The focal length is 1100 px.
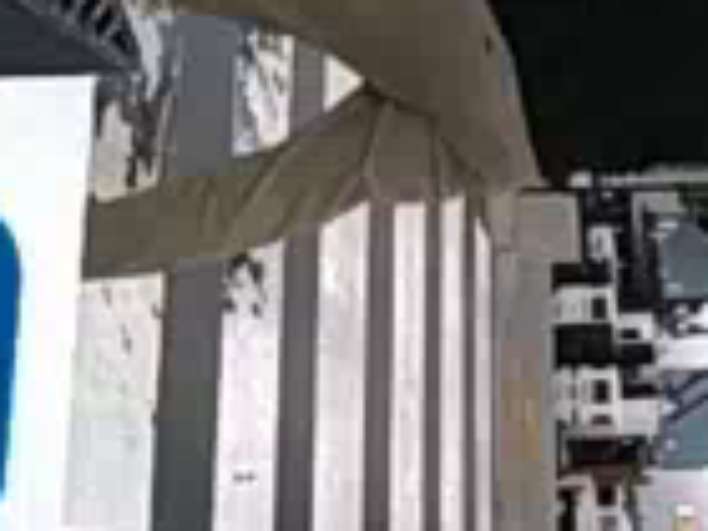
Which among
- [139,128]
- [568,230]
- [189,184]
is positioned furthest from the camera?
[568,230]

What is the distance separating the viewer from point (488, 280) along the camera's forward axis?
6.876 meters

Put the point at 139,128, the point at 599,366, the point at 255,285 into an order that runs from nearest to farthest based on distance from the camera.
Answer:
1. the point at 139,128
2. the point at 255,285
3. the point at 599,366

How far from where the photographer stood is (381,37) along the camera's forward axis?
5.577 ft

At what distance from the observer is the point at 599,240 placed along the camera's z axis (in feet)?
32.252

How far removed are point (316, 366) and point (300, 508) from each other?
1.528 ft

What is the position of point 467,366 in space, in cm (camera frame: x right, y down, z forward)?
(63.8, 55.9, 603.9)

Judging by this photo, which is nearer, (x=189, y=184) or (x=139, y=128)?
(x=189, y=184)

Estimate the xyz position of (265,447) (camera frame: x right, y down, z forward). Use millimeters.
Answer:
(-232, 501, 3055)

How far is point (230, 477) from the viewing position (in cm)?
281.2

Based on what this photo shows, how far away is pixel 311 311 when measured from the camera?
348.5cm

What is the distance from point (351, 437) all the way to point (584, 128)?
2.353 m

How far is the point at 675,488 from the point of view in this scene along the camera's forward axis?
11.907 metres

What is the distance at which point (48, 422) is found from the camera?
2.212 feet

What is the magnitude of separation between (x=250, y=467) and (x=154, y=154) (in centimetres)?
88.1

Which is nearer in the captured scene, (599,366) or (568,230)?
(568,230)

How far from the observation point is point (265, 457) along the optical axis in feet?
10.001

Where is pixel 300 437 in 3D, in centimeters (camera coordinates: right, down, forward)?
(-14.9, 51.8, 333.2)

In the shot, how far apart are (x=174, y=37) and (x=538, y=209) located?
4.977 m

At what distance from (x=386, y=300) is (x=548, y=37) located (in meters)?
2.868

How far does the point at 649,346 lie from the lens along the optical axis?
10300 millimetres

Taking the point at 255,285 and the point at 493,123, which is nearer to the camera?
the point at 493,123

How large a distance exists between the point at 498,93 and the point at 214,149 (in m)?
1.361
